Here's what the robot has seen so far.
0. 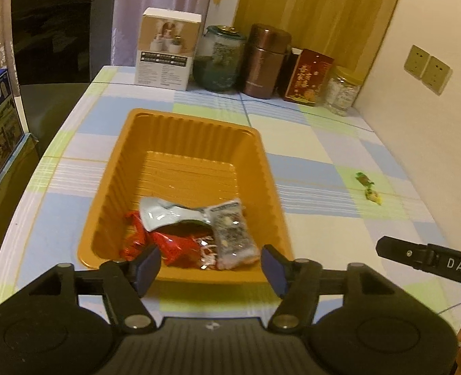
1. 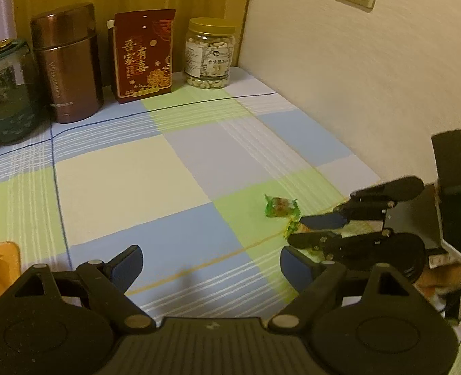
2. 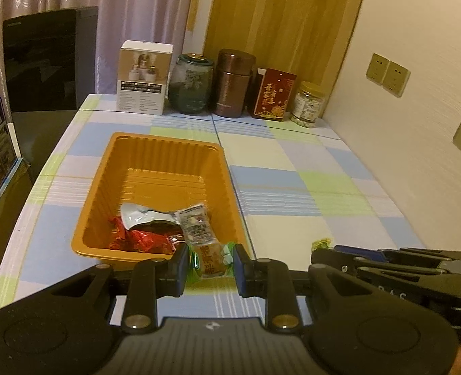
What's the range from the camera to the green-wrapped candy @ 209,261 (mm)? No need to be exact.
133

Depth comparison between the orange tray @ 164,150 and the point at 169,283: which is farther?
orange tray @ 164,150

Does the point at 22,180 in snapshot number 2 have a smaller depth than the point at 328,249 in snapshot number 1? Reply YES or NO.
NO

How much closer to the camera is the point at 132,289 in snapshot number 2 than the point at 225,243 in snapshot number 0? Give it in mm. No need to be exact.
210

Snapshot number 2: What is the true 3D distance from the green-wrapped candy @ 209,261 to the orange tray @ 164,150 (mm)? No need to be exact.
367

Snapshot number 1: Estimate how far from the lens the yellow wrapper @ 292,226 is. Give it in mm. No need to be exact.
284

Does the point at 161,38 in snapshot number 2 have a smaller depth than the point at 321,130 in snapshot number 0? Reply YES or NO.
NO

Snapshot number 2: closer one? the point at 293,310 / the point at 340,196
point at 293,310

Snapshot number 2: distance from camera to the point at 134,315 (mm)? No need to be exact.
61

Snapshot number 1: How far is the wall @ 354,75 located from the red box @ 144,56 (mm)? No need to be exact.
366

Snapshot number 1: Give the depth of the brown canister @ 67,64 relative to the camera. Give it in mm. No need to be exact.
296

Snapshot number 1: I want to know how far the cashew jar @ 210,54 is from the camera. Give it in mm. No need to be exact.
441

